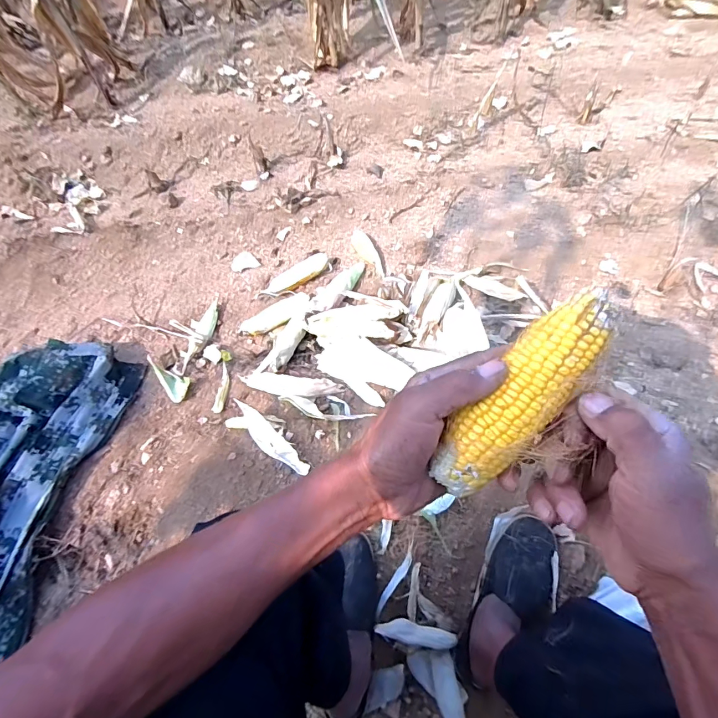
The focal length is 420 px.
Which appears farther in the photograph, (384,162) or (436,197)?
(384,162)

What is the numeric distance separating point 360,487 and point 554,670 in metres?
0.315

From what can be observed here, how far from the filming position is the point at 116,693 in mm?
236

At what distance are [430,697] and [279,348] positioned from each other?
0.713 m

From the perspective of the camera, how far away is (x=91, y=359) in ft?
3.223

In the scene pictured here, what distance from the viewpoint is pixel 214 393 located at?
0.966 m

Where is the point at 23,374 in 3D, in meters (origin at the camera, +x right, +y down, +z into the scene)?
(-0.749, 0.035, 0.939)

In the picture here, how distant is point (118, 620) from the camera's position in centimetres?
24.3

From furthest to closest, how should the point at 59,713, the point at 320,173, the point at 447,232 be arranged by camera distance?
1. the point at 320,173
2. the point at 447,232
3. the point at 59,713

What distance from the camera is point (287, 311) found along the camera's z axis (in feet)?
3.484

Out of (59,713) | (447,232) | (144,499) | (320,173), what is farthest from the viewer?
(320,173)

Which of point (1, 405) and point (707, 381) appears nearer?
point (707, 381)

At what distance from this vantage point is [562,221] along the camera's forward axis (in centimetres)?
116.6

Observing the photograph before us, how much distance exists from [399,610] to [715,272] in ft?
3.770

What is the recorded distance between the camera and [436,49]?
1.725 meters

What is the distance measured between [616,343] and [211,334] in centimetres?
98.1

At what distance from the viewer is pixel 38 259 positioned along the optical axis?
1223mm

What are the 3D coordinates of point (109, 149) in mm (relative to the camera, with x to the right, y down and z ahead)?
(-843, -709, 1439)

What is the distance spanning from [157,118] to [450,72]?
1.093 m

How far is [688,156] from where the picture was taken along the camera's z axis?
1.286 meters

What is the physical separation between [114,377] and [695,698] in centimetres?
109.9

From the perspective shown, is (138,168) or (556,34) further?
(556,34)

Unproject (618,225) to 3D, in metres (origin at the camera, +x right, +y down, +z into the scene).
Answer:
(0.717, -0.366, 1.146)
